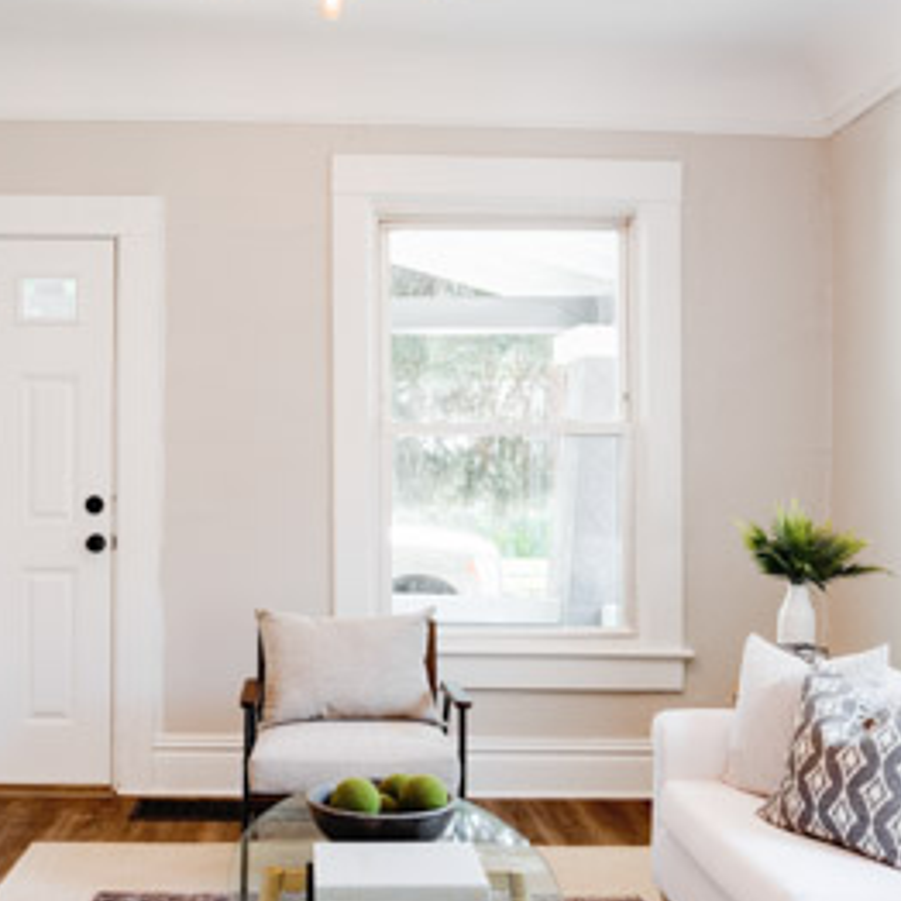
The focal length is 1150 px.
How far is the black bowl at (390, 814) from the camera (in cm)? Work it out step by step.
Opposite edges: (307, 808), (450, 823)
Actual size ≈ 29.4 cm
Size in the image = √((450 − 307)² + (823 − 808)²) = 144 px
Distance = focal length × actual size / size in the image = 1150 × 29.4 / 144 = 234.8 cm
